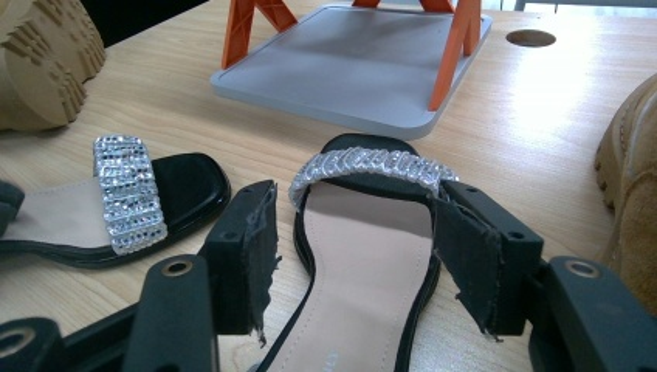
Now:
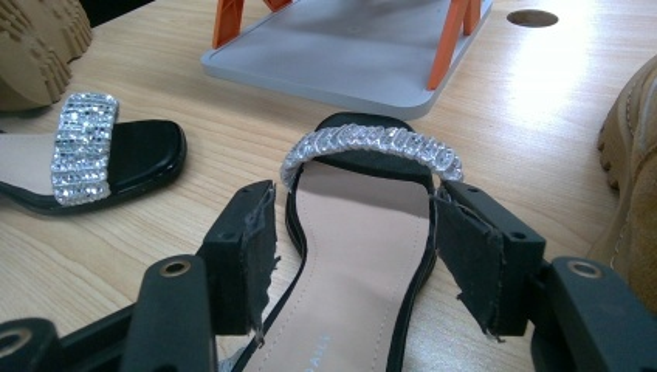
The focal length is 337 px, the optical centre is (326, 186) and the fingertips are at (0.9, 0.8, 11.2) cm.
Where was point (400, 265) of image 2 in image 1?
[404, 284]
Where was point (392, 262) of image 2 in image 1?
[396, 281]
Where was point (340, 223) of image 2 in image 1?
[346, 243]
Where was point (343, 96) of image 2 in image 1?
[348, 117]
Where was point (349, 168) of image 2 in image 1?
[354, 188]
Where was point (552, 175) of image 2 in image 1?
[550, 194]
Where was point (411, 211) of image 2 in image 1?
[414, 231]
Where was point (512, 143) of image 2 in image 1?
[511, 162]
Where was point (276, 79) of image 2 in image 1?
[284, 100]
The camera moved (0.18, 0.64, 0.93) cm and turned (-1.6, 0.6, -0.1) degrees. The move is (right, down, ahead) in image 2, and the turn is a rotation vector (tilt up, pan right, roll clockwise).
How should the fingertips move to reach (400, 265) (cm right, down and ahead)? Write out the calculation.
Match in image 1: (404, 284)
Lens distortion: small
Without the rotation = (404, 284) rotated by (1.6, -0.6, 0.1) degrees = (400, 274)
Disparity in y = 274 - 265 = 9 px, too small to triangulate
Depth by eye ≈ 15.4 cm
Right of the camera = (x - centre x) * depth / focal length = (400 - 326) * 15.4 / 337 = 3.4 cm
Down from the camera = (y - centre y) * depth / focal length = (265 - 186) * 15.4 / 337 = 3.6 cm
Offset = (right, down, depth) - fingertips = (3.4, 3.6, 15.4) - (0.9, 0.8, 11.2) = (2.5, 2.8, 4.2) cm
Would closing now pinch that exact spot? no
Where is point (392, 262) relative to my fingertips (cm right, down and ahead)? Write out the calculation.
Match in image 1: (396, 281)
Lens distortion: small
Without the rotation = (396, 281) rotated by (1.6, -0.6, 0.1) degrees = (392, 271)
Disparity in y = 271 - 262 = 9 px, too small to triangulate
Depth by eye ≈ 15.5 cm
Right of the camera = (x - centre x) * depth / focal length = (392 - 326) * 15.5 / 337 = 3.0 cm
Down from the camera = (y - centre y) * depth / focal length = (262 - 186) * 15.5 / 337 = 3.5 cm
Offset = (right, down, depth) - fingertips = (3.0, 3.5, 15.5) - (0.9, 0.8, 11.2) = (2.1, 2.7, 4.3) cm
Would closing now pinch that exact spot? no
